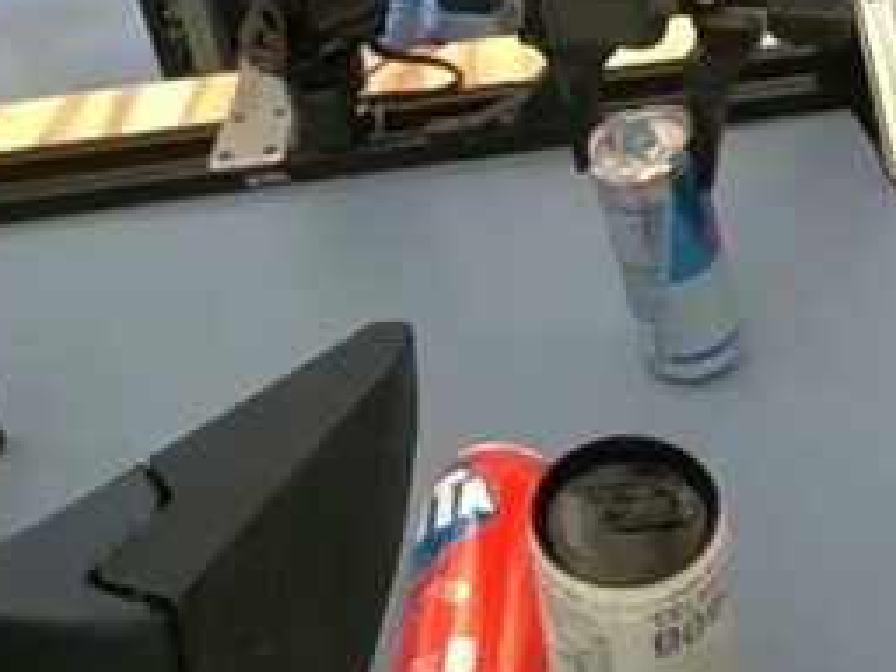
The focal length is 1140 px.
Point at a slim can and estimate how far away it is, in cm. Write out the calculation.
Location: (628, 519)
Opposite edges: (548, 622), (726, 612)
Span in pixels = sqrt((726 - 548)^2 + (622 - 612)^2) = 178 px
Real span: about 4.9 cm
Distance = focal length * real span / span in pixels = 1140 * 4.9 / 178 = 31.4 cm
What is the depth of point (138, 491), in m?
0.071
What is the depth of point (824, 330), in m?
0.594
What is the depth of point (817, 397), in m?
0.555
